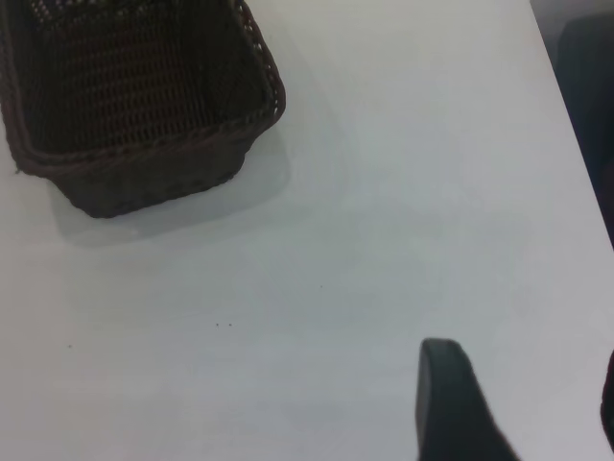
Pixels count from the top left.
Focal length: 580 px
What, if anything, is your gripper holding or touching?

The gripper doesn't appear to be holding or touching anything.

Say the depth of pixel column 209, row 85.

54.3 centimetres.

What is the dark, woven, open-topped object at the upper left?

A basket

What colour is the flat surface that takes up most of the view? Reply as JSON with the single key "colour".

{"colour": "white"}

